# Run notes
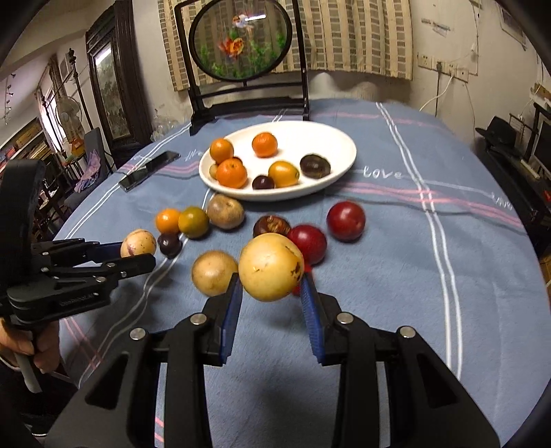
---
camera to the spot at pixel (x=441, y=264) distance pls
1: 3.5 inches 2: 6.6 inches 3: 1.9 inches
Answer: 2
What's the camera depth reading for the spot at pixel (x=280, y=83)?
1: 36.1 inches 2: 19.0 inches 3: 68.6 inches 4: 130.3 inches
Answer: 2
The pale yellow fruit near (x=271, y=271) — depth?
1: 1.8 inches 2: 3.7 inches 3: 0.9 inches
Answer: 2
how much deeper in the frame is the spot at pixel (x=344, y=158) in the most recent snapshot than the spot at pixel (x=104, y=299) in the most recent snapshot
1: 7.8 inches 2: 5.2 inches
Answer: 1
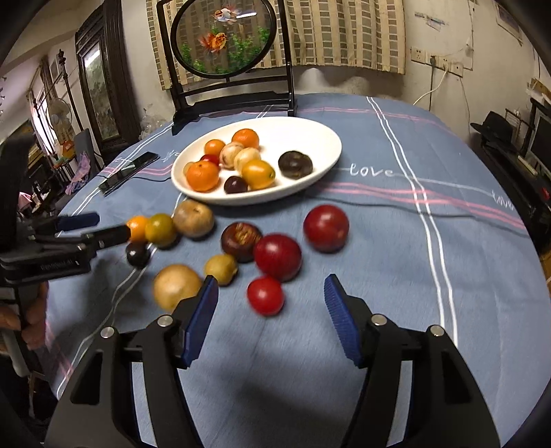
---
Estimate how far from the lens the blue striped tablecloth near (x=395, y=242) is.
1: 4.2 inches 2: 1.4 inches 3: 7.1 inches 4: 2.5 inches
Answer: 3
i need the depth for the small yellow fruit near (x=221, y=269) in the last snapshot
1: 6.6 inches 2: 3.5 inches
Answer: 1
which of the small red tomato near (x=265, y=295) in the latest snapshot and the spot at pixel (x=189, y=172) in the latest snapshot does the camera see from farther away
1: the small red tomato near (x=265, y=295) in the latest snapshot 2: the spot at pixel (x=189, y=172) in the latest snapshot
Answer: 2
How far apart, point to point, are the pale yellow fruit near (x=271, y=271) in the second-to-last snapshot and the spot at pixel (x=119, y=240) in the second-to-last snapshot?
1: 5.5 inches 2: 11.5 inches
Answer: 2
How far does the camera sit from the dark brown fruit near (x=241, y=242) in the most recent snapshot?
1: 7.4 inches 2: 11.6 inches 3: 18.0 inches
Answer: 1
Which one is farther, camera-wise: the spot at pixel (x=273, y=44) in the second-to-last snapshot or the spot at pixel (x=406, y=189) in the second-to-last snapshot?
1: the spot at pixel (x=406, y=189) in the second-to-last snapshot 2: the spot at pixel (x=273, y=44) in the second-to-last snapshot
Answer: 2
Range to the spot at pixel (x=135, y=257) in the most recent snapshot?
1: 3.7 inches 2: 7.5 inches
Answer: 2
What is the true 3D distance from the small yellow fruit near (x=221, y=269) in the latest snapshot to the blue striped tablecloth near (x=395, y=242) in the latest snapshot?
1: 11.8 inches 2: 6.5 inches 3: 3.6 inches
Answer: 2
